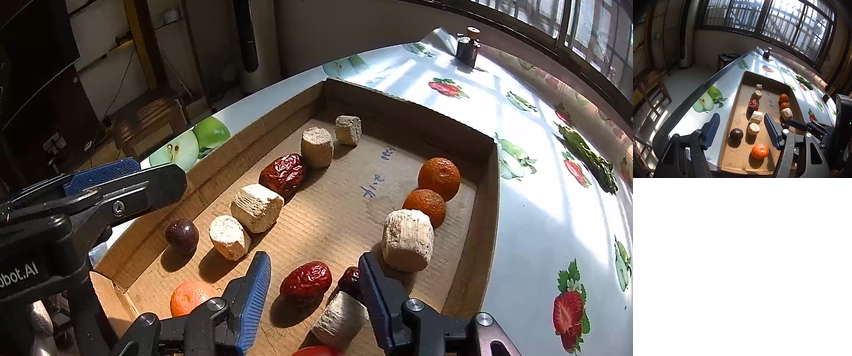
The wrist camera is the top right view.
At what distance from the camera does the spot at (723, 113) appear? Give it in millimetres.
about 197 millimetres

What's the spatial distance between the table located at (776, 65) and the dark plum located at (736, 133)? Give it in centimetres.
about 57.3 centimetres

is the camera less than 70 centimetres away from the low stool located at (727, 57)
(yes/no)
no

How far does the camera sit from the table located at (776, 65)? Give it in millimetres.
about 570 millimetres

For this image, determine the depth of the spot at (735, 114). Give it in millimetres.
about 201 millimetres

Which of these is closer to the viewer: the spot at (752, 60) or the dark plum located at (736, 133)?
the dark plum located at (736, 133)

